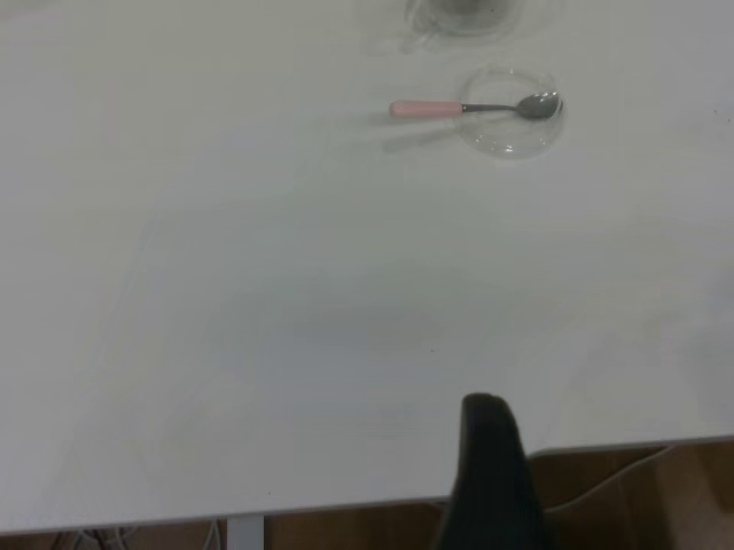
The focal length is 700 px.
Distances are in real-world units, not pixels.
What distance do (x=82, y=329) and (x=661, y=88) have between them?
49.3cm

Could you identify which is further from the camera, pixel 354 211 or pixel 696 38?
pixel 696 38

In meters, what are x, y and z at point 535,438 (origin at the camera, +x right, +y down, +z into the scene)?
(0.106, 0.103, 0.466)

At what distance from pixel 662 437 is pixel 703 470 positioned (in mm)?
876

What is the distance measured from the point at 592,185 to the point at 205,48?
346mm

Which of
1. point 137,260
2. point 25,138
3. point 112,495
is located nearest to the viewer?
point 112,495

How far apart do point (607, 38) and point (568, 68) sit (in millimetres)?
50

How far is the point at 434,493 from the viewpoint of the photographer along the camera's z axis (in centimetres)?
45.3

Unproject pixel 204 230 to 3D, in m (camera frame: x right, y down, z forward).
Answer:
(-0.130, -0.040, 0.536)

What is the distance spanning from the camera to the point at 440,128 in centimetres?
57.5

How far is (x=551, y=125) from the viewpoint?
1.882ft

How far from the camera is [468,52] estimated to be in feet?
1.997

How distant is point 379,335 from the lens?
498 millimetres

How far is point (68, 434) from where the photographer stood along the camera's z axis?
47.1 centimetres

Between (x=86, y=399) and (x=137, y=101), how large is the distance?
25.5cm

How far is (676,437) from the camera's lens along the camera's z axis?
0.466 m

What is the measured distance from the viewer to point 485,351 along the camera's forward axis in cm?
49.2

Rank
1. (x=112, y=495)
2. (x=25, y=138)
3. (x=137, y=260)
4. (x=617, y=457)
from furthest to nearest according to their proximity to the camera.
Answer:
(x=617, y=457)
(x=25, y=138)
(x=137, y=260)
(x=112, y=495)

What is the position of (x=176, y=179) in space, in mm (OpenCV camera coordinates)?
(-157, -82, 556)

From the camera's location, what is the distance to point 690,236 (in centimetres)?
52.8

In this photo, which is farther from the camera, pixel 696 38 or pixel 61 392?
pixel 696 38

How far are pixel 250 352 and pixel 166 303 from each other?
0.243 feet

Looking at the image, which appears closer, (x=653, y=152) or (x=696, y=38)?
(x=653, y=152)
